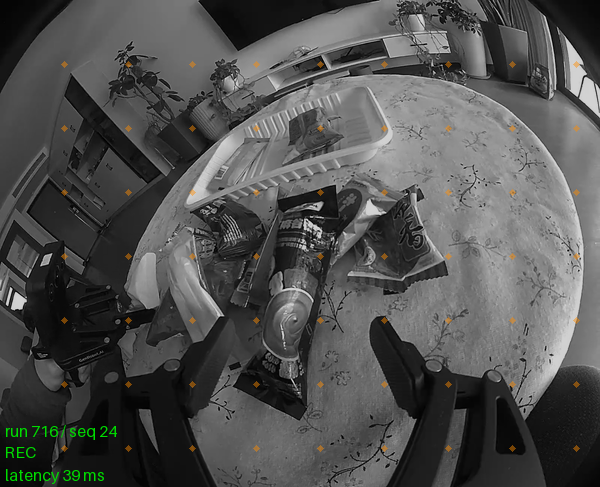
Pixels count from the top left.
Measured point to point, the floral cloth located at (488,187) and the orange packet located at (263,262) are 7.5 inches apart.
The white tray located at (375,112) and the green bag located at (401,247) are 7.1 inches apart.
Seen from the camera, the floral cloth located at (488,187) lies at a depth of 5.3 inches.
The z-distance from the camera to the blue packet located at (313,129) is 8.9 inches.
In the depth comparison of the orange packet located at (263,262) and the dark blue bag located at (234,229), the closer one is the orange packet.
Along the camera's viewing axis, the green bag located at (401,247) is 5.2 inches out.
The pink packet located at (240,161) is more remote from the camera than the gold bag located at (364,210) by 6.4 inches.
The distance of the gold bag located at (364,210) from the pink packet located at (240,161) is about 9.3 inches.
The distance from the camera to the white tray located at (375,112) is 8.3 inches.
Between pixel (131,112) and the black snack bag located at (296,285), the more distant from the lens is pixel (131,112).
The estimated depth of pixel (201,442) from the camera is 5.0 inches.
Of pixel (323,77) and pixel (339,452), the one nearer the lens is pixel (339,452).
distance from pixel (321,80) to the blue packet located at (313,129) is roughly 73.9 inches
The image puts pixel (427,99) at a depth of 9.2 inches.
